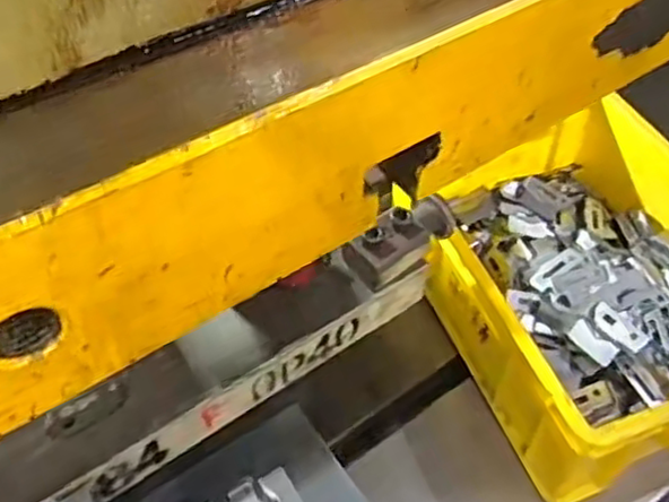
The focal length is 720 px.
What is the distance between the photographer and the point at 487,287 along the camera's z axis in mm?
599

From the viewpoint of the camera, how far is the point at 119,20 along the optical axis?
229 mm

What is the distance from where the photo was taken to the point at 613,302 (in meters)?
0.627

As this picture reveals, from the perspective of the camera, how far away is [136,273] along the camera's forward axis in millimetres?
239

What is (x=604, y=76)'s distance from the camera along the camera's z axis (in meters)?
0.354

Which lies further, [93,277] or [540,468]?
[540,468]

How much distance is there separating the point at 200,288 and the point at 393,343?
482mm

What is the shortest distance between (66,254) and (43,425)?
0.352 metres

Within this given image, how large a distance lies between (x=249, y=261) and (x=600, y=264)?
18.42 inches

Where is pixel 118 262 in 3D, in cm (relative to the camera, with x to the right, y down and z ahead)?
(-6.8, 0.3, 22.9)

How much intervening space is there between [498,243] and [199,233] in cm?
53.6

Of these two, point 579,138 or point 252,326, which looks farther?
point 579,138

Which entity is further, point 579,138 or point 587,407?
point 579,138

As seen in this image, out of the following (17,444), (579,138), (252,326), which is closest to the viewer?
(17,444)

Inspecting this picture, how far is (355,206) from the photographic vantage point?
0.290 metres

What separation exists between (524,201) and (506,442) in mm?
239

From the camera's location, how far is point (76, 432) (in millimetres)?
512

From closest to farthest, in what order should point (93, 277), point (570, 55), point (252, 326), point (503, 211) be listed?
point (93, 277)
point (570, 55)
point (252, 326)
point (503, 211)

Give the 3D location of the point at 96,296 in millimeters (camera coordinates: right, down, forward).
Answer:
(-76, 13, 235)

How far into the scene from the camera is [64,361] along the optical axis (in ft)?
0.812

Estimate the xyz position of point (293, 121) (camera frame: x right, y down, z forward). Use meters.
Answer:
(-0.014, -0.043, 0.234)

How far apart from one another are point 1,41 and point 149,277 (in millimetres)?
88

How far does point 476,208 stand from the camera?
2.568 feet
